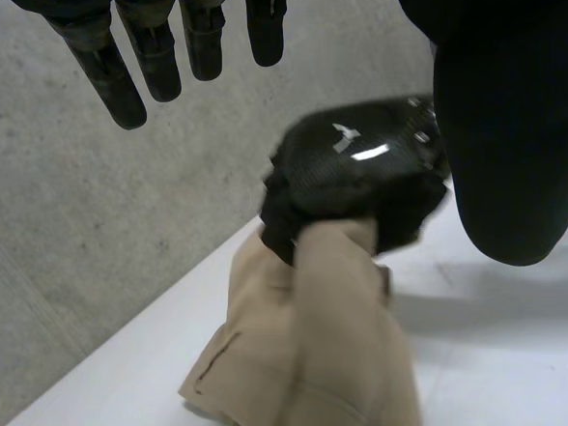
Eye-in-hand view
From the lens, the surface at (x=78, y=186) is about 0.623 m away.
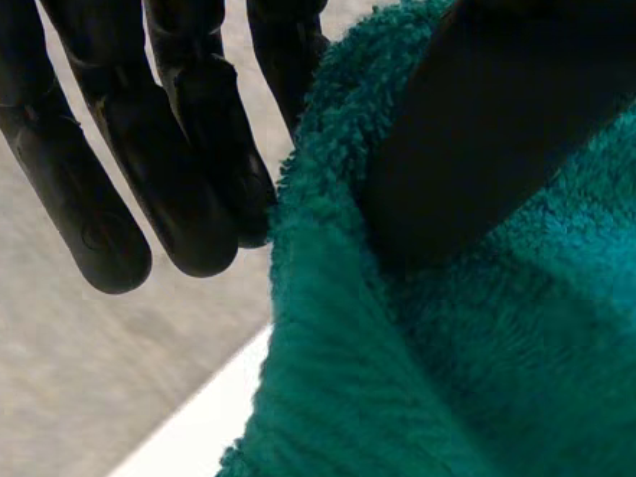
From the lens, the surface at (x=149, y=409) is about 0.647 m away.
